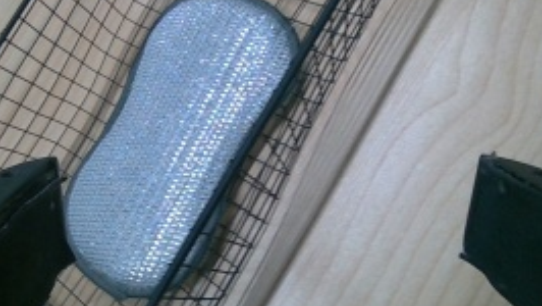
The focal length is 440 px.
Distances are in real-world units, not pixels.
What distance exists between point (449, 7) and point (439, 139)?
0.07m

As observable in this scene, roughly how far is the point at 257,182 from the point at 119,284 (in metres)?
0.09

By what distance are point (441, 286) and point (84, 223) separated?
0.18 m

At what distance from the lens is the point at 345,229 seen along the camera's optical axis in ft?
0.70

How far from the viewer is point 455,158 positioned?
0.690 feet

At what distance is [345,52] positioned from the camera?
0.23 metres

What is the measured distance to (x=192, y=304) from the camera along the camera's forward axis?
221 millimetres

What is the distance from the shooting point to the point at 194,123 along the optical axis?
22.9 cm

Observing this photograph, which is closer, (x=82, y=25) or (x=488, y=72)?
(x=488, y=72)

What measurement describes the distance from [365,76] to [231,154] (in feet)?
0.26

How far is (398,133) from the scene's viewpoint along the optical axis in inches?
8.63

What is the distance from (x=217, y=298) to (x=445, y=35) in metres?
0.17

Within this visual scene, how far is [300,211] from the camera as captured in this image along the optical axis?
22.1 cm

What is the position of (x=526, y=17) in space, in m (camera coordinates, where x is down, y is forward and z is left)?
(-0.063, 0.219, -0.117)

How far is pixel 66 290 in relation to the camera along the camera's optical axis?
0.24 metres

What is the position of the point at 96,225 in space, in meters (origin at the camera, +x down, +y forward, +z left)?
(0.039, 0.227, 0.093)

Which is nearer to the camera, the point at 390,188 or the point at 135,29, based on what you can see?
the point at 390,188

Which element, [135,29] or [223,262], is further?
[135,29]

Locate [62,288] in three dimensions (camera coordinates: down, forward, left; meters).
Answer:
(0.078, 0.240, 0.119)

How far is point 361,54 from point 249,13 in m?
0.06

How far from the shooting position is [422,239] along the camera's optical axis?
0.673ft
